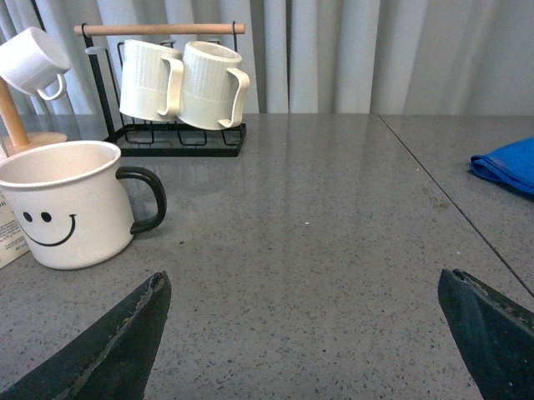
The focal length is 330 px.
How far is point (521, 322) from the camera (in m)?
0.072
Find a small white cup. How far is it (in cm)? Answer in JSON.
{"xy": [153, 67], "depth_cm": 43.0}
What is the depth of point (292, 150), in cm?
53.0
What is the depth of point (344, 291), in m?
0.261
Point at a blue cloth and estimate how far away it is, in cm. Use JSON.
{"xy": [509, 164], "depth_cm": 40.9}
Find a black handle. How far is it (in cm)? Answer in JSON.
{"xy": [136, 172], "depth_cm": 28.4}
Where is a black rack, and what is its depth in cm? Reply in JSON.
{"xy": [147, 137], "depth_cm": 58.4}
